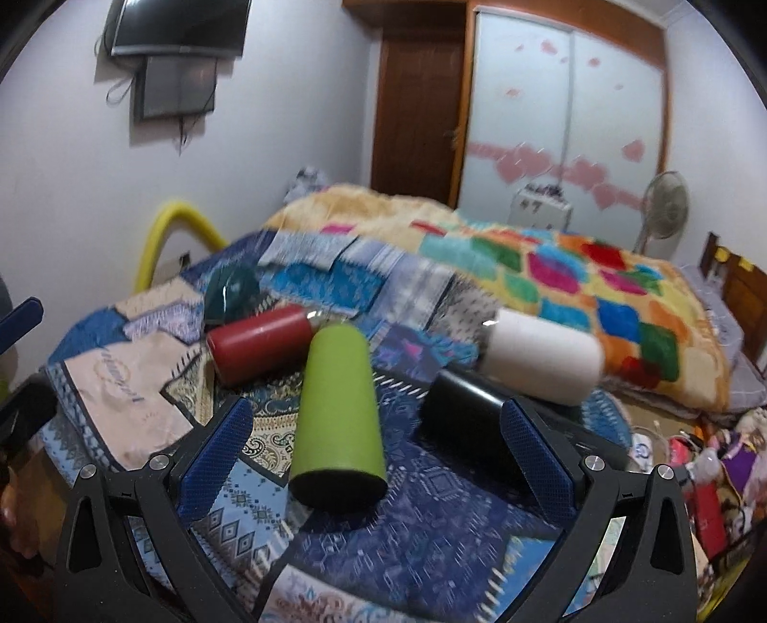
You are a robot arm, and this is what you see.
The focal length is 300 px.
1. At which pixel can you see a dark teal cup, and how far away, in centimetres?
[230, 293], 33.6 cm
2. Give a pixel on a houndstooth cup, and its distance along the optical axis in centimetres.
I don't see a houndstooth cup.
